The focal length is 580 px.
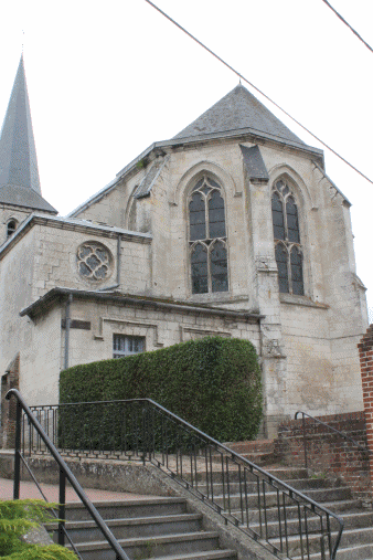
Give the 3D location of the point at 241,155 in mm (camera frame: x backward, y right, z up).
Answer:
(-21382, 1987, 4547)

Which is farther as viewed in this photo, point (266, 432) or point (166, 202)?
point (166, 202)

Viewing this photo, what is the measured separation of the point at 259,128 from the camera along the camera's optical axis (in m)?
22.6

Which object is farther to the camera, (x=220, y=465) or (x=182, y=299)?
(x=182, y=299)

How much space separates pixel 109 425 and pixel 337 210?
14.2m

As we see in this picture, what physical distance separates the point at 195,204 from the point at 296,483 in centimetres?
1496

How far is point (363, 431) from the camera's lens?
837 centimetres

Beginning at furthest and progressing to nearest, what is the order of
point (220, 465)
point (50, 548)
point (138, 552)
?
1. point (220, 465)
2. point (138, 552)
3. point (50, 548)

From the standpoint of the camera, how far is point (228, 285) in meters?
20.5

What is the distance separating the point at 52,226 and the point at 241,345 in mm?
9258

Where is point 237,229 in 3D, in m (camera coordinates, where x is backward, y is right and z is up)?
(-20.88, 1.83, 1.81)

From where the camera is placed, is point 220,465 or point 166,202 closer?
point 220,465

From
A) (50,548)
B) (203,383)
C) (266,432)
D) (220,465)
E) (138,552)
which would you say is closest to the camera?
(50,548)

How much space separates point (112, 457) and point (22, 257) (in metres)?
12.1

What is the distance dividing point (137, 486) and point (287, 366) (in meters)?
12.6

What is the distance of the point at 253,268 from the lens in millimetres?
19566

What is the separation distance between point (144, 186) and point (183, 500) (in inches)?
624

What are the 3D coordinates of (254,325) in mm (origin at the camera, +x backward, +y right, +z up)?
(-18182, 2113, -1410)

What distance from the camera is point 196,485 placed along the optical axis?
23.1 ft

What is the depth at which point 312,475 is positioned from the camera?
28.4ft

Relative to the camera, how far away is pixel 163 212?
21.2m

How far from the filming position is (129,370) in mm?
12065

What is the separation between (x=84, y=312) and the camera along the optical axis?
49.8 ft
